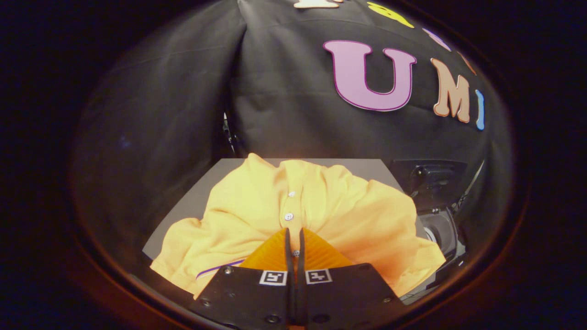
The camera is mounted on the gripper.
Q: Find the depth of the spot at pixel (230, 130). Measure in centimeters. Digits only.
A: 50.5
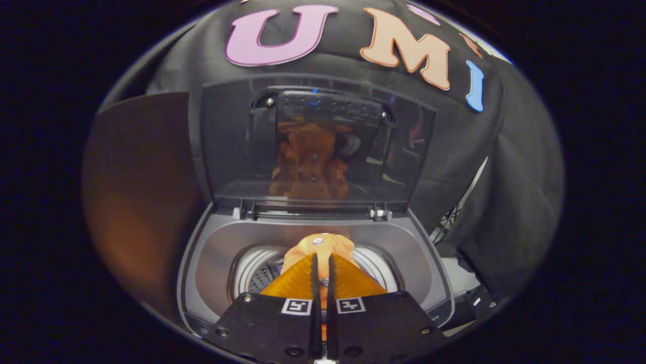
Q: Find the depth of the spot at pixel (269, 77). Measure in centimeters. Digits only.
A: 14.7
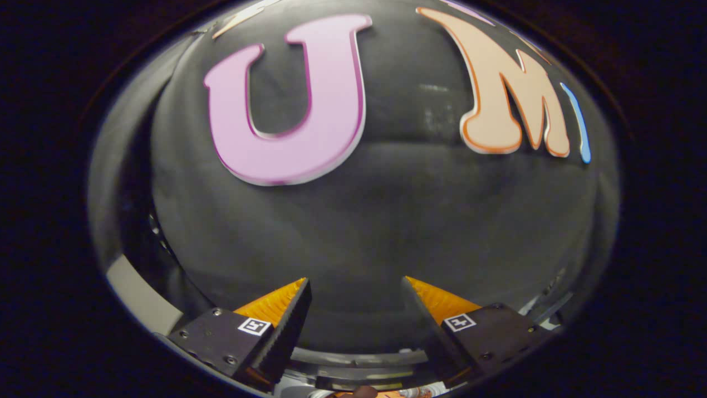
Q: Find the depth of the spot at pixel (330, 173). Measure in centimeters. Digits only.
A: 23.0
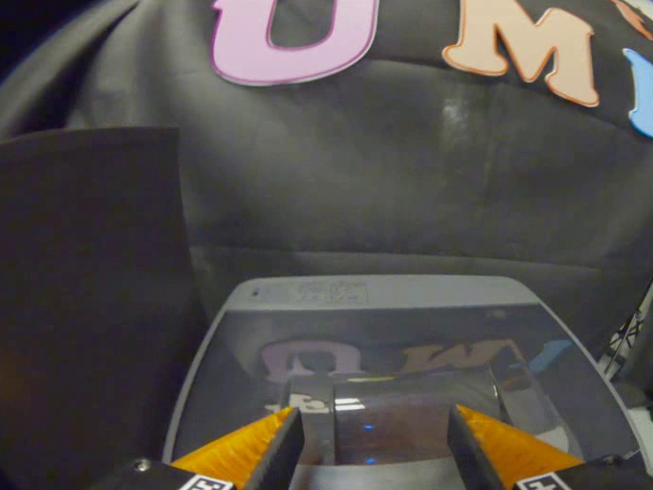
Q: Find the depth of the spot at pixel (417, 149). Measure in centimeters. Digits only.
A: 42.7
